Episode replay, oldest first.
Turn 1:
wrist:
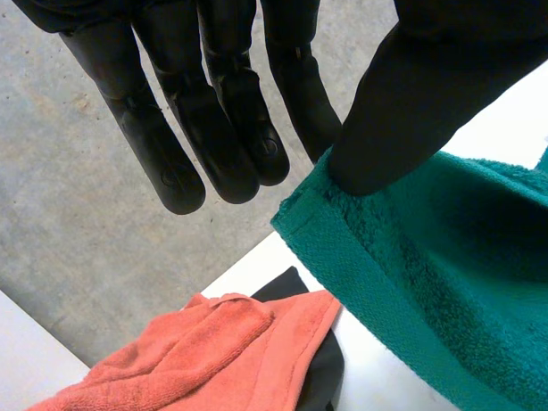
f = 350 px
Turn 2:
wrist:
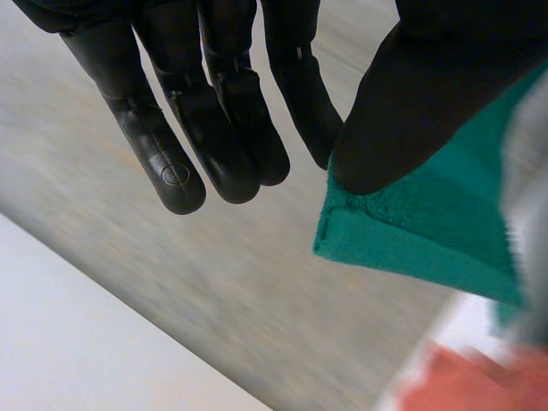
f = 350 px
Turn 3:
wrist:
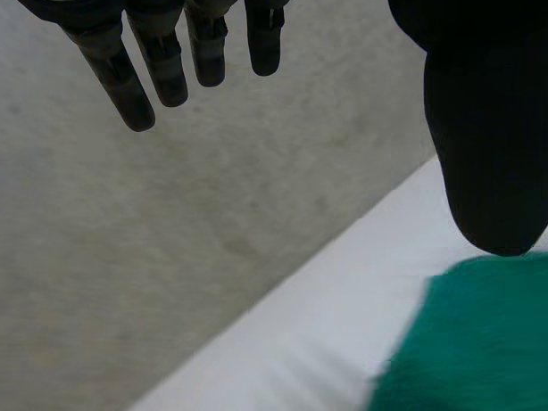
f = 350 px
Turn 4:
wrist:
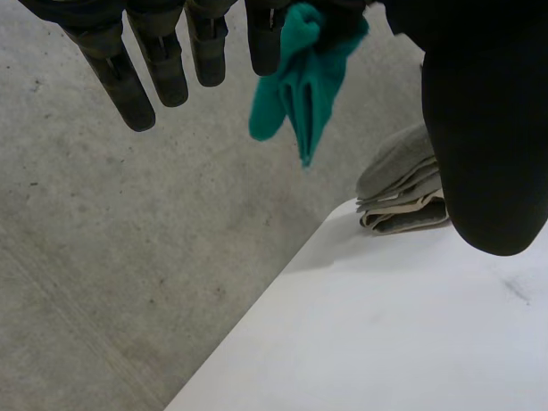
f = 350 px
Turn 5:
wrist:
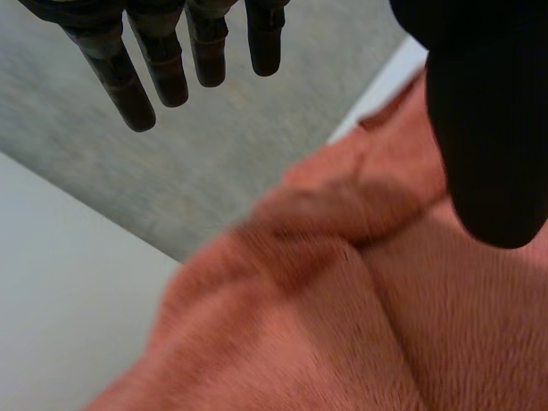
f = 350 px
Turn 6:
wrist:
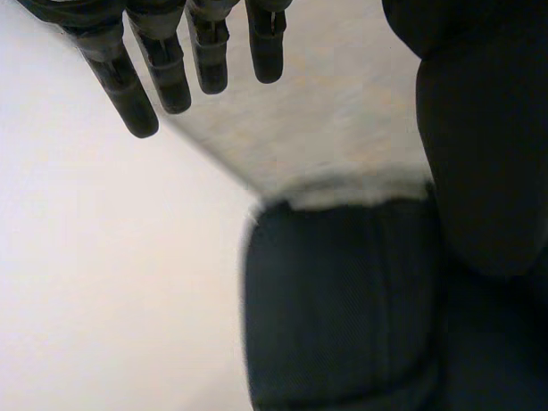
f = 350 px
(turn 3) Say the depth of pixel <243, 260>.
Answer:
About 64 centimetres from the camera.
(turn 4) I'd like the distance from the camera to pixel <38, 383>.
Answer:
I'd say 50 centimetres.
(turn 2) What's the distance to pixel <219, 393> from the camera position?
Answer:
Depth: 56 centimetres.
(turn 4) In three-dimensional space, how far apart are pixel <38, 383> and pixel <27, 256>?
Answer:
About 19 centimetres, straight-line.
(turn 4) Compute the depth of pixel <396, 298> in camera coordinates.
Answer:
Looks like 46 centimetres.
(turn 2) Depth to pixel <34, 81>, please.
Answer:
I'd estimate 67 centimetres.
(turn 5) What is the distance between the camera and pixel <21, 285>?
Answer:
Somewhere near 32 centimetres.
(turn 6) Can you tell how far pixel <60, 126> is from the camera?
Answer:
Maybe 62 centimetres.
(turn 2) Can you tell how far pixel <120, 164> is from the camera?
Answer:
The camera is 64 centimetres from pixel <120, 164>.
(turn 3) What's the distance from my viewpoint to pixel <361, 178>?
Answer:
The camera is 74 centimetres from pixel <361, 178>.
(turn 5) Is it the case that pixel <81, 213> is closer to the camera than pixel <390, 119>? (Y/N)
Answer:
N
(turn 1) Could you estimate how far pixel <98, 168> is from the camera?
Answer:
I'd say 64 centimetres.
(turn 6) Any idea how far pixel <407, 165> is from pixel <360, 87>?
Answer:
About 15 centimetres apart.
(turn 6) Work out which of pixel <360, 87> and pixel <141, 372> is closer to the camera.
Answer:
Should be pixel <141, 372>.
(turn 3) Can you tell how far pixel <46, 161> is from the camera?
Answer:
About 55 centimetres.
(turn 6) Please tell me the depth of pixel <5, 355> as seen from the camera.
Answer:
Close to 45 centimetres.
